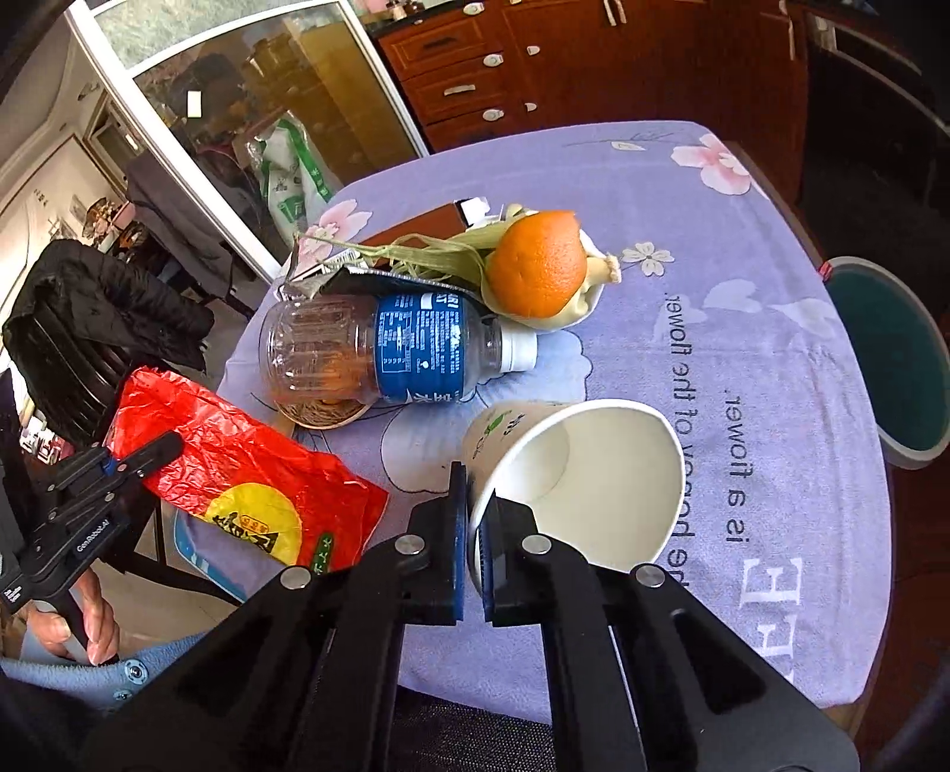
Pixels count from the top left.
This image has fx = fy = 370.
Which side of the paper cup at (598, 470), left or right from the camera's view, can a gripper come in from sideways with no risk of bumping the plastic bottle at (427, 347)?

right

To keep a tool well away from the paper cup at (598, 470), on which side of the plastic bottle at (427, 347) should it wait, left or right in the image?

left

